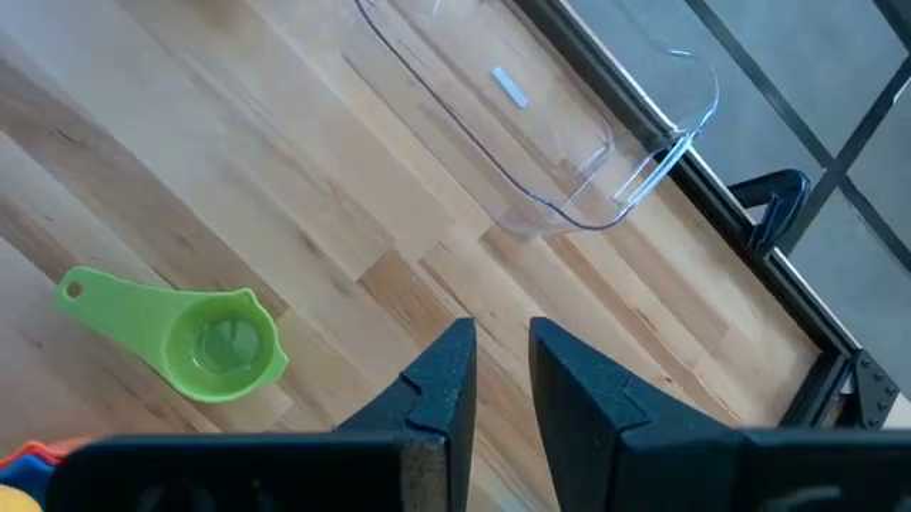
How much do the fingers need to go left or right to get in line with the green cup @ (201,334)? Left 7.3 in
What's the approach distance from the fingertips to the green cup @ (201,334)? Around 6.7 in
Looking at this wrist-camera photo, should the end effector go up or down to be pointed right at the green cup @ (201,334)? Down
